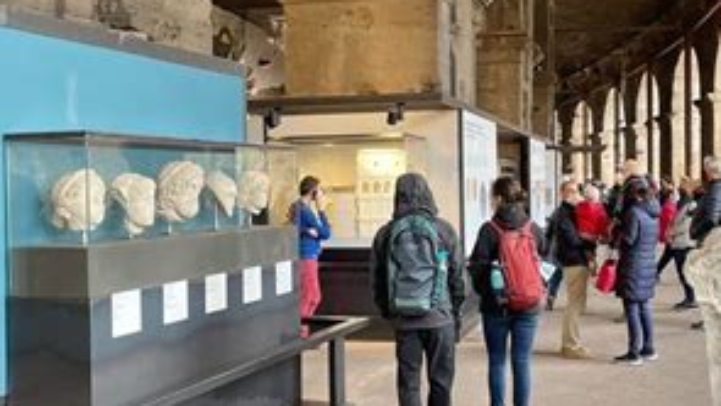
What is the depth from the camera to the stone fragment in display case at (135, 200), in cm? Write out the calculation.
Edge pixels: (133, 172), (133, 236)
Physical size parallel to the image plane ≈ 30.2 cm
Size in the image = 236 − 172 = 64 px
Focal length ≈ 860 px
Depth = focal length × physical size ÷ size in the image = 860 × 30.2 ÷ 64 = 405.8 cm
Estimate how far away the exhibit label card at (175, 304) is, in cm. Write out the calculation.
Edge pixels: (175, 281), (175, 323)
Physical size parallel to the image plane ≈ 20.6 cm
Size in the image = 323 − 281 = 42 px
Depth = focal length × physical size ÷ size in the image = 860 × 20.6 ÷ 42 = 421.8 cm
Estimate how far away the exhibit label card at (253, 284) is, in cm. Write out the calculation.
Edge pixels: (252, 267), (252, 303)
Physical size parallel to the image plane ≈ 20.9 cm
Size in the image = 303 − 267 = 36 px
Depth = focal length × physical size ÷ size in the image = 860 × 20.9 ÷ 36 = 499.3 cm
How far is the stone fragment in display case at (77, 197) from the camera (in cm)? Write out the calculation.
Edge pixels: (81, 168), (80, 233)
Physical size parallel to the image plane ≈ 28.0 cm
Size in the image = √((81 − 80)² + (233 − 168)²) = 65 px
Depth = focal length × physical size ÷ size in the image = 860 × 28.0 ÷ 65 = 370.5 cm
